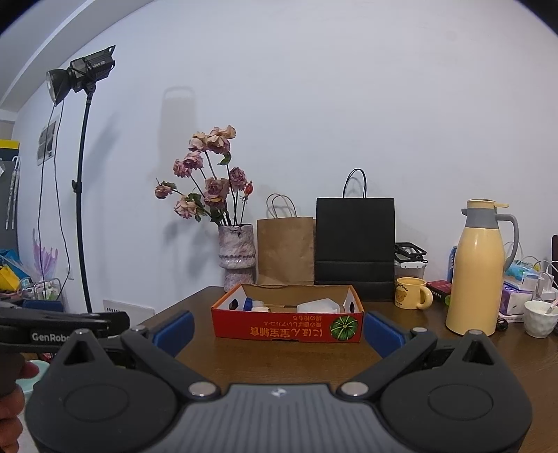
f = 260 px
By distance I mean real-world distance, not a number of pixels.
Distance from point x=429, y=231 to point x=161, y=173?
1132 mm.
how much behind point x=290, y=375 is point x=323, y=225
401 mm.
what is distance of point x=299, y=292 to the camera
753 mm.
